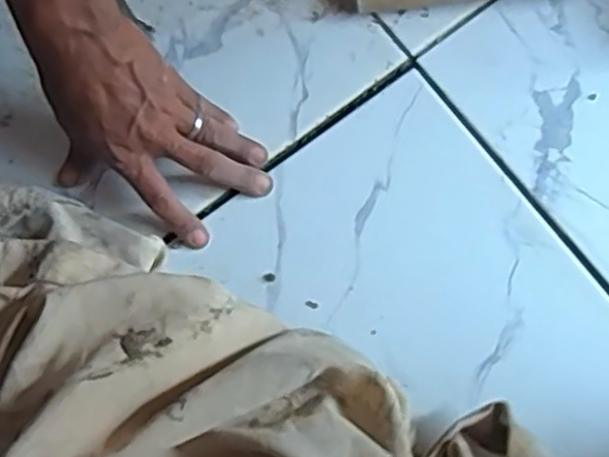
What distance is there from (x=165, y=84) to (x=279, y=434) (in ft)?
0.752

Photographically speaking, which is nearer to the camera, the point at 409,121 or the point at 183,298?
the point at 183,298

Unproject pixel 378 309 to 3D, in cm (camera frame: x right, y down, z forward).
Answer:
(5.0, 5.5, 50.3)

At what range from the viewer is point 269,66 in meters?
0.552

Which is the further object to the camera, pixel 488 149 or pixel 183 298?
pixel 488 149

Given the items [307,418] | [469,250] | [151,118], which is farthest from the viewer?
[469,250]

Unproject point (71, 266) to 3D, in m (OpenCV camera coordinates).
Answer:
(-0.143, 0.023, 0.459)

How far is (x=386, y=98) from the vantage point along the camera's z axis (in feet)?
1.794

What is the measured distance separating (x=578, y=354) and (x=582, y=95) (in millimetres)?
183

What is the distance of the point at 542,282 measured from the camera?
0.513 meters

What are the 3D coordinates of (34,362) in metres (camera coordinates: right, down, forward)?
(-0.158, 0.078, 0.430)

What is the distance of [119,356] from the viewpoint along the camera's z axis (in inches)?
16.54

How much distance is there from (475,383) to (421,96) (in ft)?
0.670

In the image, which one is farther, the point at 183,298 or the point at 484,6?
the point at 484,6

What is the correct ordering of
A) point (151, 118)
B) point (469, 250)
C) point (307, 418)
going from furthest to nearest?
point (469, 250), point (151, 118), point (307, 418)

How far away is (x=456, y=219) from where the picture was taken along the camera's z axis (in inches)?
20.61

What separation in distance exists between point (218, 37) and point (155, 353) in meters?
0.247

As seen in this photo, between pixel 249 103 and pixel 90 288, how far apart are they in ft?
0.595

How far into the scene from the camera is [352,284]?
509 mm

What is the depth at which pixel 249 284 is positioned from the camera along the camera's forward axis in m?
0.506

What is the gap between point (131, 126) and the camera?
46.7 centimetres

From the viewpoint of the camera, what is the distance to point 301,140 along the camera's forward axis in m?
0.538
